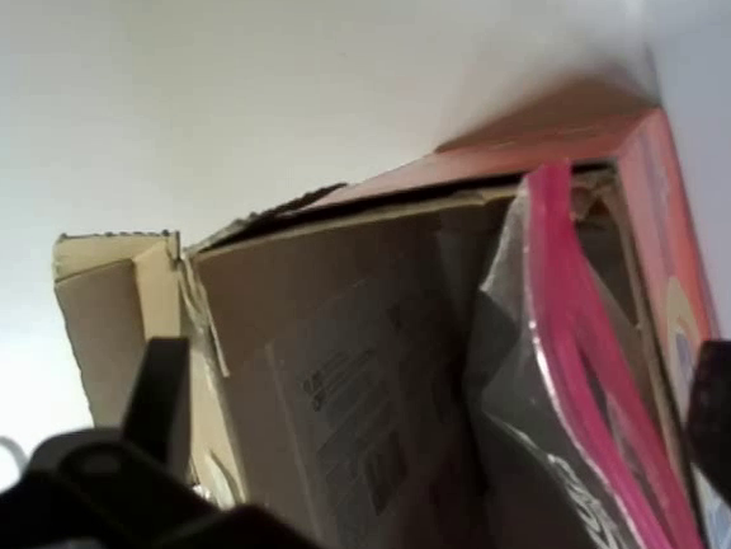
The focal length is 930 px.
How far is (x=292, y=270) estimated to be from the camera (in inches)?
10.96

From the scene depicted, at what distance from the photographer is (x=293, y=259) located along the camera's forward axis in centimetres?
27.9

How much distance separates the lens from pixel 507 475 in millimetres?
412

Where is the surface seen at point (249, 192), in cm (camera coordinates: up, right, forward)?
(4.0, -5.8, 45.6)

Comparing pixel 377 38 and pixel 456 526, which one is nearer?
pixel 456 526

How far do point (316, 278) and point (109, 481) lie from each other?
188 millimetres

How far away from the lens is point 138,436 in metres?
0.123

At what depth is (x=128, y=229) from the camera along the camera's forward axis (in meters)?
0.484

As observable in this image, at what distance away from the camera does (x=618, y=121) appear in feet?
1.218

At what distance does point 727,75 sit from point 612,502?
237 millimetres

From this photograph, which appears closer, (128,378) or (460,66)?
(128,378)

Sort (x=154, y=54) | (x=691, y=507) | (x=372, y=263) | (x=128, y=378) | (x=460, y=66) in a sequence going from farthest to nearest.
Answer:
(x=154, y=54), (x=460, y=66), (x=372, y=263), (x=128, y=378), (x=691, y=507)

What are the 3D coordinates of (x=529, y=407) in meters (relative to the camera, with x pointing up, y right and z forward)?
(-0.030, 0.036, 0.214)

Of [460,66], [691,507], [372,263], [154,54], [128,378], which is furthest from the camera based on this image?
[154,54]

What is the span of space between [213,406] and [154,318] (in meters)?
0.063

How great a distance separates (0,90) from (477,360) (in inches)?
11.45

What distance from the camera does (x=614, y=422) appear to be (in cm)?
19.3

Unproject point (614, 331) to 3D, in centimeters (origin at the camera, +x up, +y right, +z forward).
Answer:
(-1.2, 5.2, 20.5)

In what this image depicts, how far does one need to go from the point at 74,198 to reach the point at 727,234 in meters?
0.317

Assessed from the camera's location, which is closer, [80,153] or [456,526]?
[456,526]

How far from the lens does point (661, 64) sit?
38.8cm

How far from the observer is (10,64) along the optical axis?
1.582 feet

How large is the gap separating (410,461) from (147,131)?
0.223 metres
